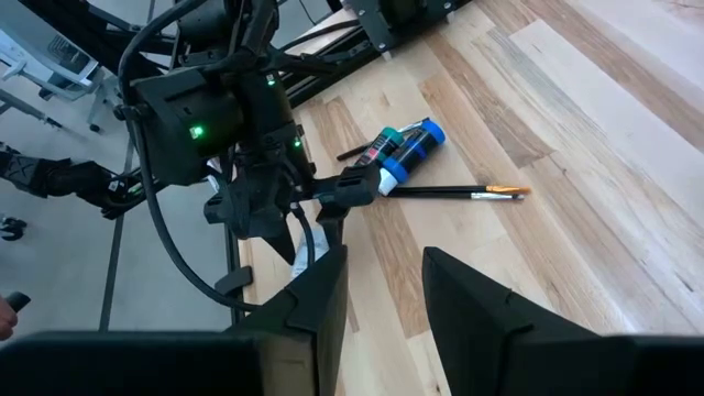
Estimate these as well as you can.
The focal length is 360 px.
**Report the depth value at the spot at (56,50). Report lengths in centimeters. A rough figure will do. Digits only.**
252

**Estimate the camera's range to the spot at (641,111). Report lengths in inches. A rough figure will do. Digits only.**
14

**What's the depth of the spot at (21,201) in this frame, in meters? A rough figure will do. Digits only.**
2.95

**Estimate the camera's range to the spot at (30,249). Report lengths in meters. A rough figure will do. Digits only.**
2.52

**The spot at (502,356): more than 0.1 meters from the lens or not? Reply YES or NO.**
NO

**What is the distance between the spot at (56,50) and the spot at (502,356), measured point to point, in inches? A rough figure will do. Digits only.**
135

